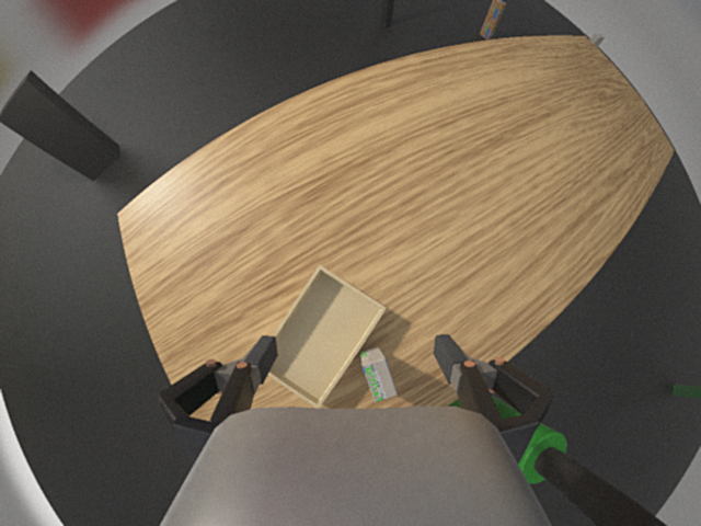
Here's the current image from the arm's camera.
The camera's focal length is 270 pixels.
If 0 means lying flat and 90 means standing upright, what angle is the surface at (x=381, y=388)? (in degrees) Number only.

0

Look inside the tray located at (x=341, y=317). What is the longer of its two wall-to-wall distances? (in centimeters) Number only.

13

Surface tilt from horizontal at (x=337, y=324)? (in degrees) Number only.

0

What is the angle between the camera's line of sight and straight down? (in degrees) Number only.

10

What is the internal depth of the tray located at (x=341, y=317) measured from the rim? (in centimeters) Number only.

2

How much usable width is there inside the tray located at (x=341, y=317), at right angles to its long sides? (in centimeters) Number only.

8

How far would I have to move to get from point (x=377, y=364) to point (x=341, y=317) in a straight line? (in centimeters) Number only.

10

